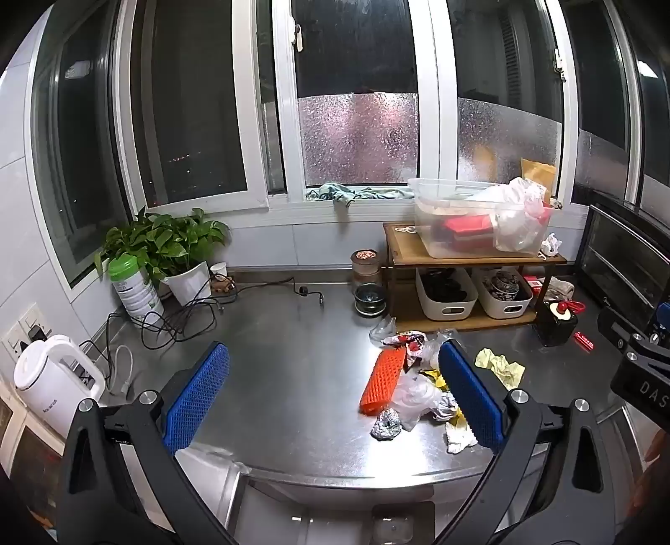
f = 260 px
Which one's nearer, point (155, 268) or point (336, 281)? Point (155, 268) is closest.
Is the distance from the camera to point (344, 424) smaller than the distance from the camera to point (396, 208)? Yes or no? Yes.
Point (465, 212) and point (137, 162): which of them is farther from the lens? Point (137, 162) is the more distant one.
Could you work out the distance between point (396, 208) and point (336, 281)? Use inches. About 11.2 inches, straight-line.
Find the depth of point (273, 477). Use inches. 12.3 inches.
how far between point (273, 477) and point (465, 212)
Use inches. About 23.9 inches, straight-line.
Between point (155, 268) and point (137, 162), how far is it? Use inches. I'd say 16.3 inches.
